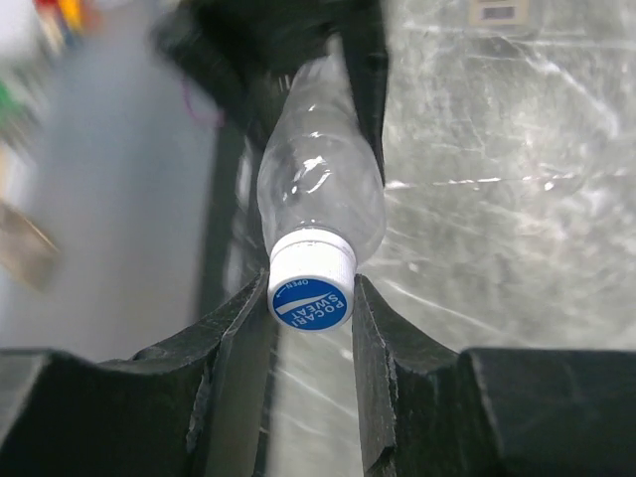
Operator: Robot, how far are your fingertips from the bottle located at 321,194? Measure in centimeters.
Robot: 3.5
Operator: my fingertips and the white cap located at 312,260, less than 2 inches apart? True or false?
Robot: true
